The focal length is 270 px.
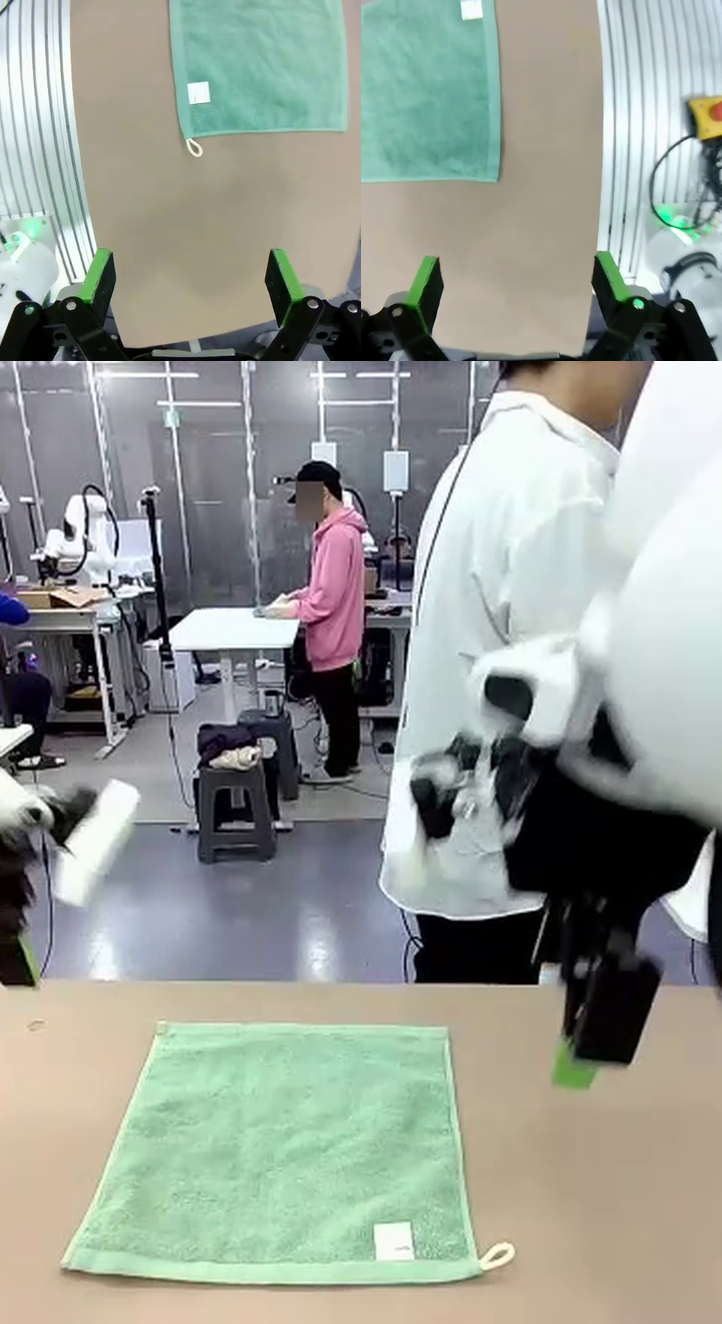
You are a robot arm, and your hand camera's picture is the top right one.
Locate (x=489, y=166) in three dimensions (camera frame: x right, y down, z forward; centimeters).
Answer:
(-7.9, -2.2, 41.5)

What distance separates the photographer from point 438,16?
0.353 m

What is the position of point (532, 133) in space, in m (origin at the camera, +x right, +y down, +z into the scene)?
(-0.013, -0.070, 0.402)

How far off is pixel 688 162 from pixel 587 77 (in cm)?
32.7

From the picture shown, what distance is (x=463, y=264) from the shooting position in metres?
0.467

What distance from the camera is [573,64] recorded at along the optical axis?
0.372 meters

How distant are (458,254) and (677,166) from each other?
481mm

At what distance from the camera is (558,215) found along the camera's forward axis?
0.435m

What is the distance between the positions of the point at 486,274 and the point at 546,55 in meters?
0.383

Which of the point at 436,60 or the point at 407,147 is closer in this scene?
the point at 436,60

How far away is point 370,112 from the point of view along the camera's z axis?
39.5 cm

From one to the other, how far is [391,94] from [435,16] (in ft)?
0.483

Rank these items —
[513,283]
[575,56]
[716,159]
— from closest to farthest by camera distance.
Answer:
[575,56], [513,283], [716,159]

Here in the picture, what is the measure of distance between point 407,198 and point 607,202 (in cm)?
39.9

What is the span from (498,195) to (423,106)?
7.38 inches

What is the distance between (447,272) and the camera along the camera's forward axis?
0.474 meters

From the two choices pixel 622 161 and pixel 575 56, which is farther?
pixel 622 161

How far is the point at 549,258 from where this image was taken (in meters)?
0.456

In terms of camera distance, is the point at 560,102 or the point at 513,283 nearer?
the point at 560,102

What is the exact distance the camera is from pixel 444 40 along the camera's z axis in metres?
0.364

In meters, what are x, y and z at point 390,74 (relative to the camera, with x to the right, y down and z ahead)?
(-0.245, -0.179, 0.378)

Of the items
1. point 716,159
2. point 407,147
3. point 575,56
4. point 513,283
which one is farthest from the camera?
point 716,159

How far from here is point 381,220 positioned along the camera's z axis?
17.74 inches
